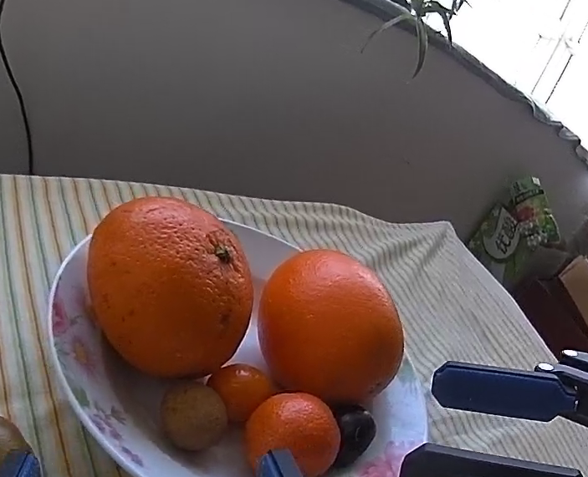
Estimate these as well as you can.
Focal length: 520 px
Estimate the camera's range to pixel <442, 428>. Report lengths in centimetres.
27.5
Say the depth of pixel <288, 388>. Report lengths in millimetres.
209
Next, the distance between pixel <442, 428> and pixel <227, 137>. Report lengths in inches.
14.8
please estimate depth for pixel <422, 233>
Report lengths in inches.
18.7
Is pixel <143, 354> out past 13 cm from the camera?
Yep
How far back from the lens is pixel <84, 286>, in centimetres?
19.4
